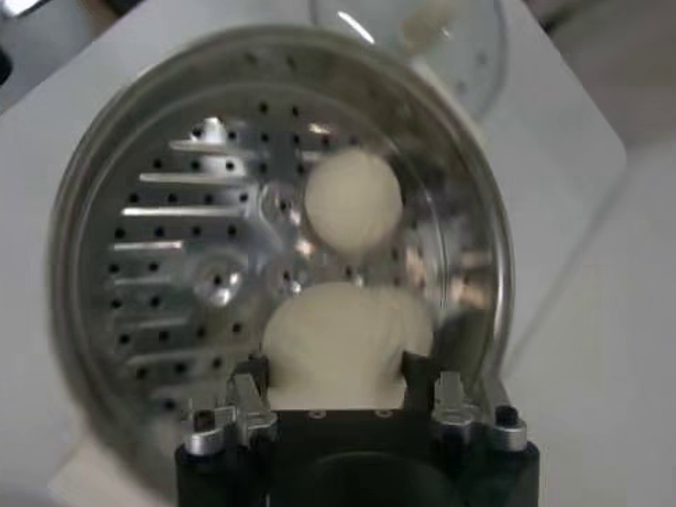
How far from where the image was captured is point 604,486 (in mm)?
468

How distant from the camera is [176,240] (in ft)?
1.02

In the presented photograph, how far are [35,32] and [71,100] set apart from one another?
61.3cm

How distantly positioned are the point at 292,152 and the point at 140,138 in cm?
10.8

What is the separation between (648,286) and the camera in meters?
0.56

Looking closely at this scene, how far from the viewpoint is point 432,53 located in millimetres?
598

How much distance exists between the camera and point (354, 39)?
0.30m

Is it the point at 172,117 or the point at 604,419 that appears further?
the point at 604,419

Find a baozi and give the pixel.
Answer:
[346, 346]

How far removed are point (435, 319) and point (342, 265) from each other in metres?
0.09

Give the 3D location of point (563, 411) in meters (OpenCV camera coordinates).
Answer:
(0.251, 0.176, 0.516)

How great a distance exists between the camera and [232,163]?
13.02 inches

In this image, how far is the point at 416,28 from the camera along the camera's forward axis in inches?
22.79

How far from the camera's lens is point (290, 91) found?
344 mm

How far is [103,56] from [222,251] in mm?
268

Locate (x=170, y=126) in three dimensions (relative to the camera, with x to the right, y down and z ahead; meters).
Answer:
(-0.115, -0.087, 0.311)

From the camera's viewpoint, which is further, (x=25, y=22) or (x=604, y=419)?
(x=25, y=22)

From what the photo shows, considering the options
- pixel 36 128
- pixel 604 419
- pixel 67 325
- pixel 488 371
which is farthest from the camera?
pixel 604 419
